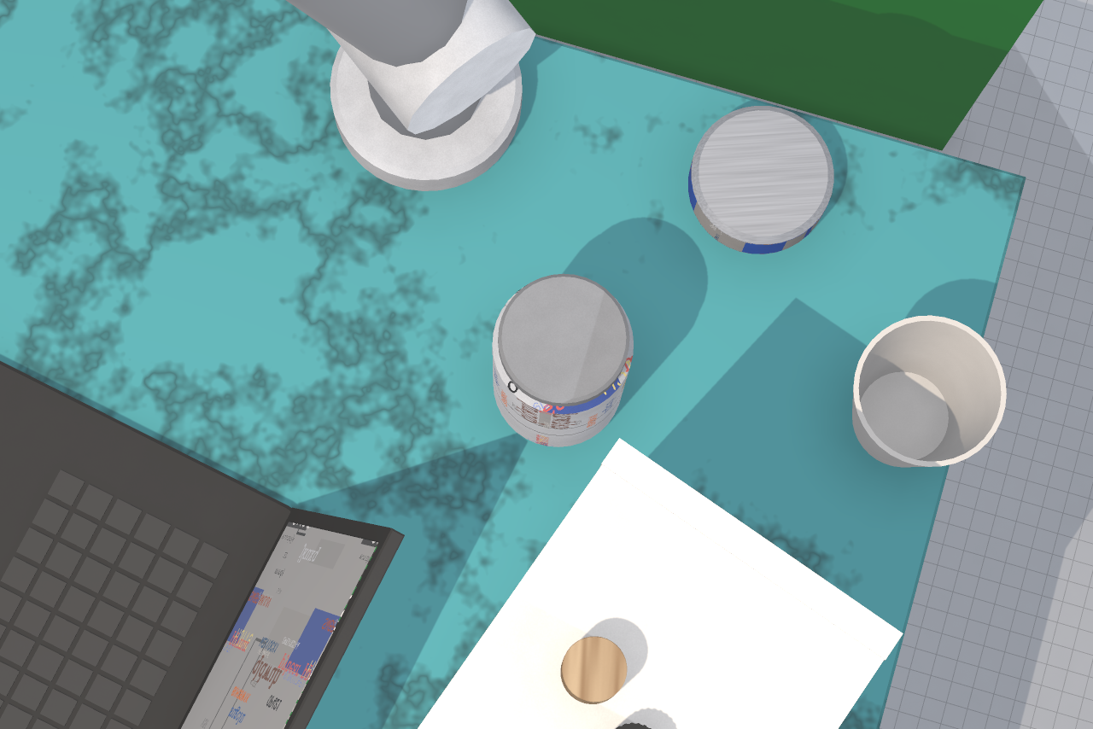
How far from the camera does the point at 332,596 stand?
51.04 inches

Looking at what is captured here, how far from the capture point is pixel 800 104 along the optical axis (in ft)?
7.13

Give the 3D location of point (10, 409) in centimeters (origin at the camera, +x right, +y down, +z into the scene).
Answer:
(-31.5, 2.6, 147.2)

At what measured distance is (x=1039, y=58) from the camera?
7.219ft

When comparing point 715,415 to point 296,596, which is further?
point 715,415

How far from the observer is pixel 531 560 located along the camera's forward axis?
1474 millimetres

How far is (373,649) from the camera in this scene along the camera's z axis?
4.801ft

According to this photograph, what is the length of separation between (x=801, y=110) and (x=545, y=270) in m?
0.74

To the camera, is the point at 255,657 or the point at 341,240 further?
the point at 341,240

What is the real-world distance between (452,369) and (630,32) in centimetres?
69.6

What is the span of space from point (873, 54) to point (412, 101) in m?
0.75

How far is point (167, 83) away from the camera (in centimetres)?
152.0

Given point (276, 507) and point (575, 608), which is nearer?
point (575, 608)

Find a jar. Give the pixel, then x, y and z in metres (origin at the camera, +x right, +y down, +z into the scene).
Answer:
[561,359], at (0.008, -0.003, 1.340)

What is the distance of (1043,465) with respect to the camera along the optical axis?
7.013 ft

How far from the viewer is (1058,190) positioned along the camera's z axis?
7.151 feet

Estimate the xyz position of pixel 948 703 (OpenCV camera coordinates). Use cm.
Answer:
(33.8, 28.5, 210.1)

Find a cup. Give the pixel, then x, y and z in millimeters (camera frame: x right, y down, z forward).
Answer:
[927, 393], at (227, 18, 1491)
